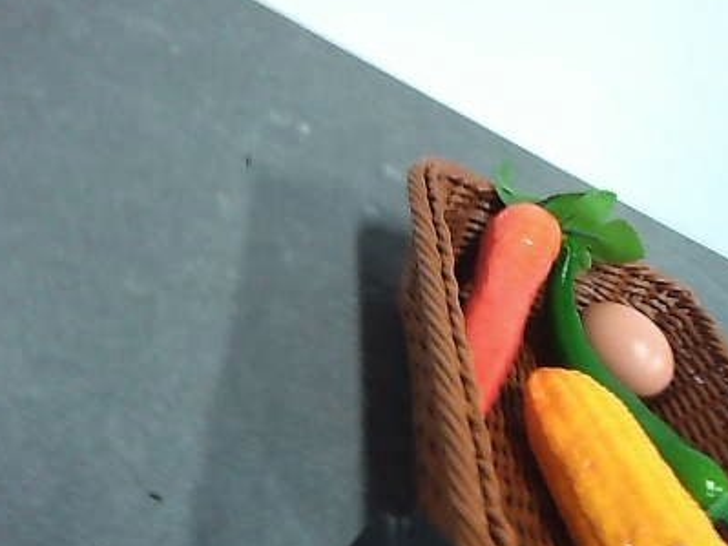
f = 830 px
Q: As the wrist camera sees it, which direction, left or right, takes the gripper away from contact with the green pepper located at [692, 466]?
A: Left.
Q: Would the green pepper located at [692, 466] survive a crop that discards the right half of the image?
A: No.
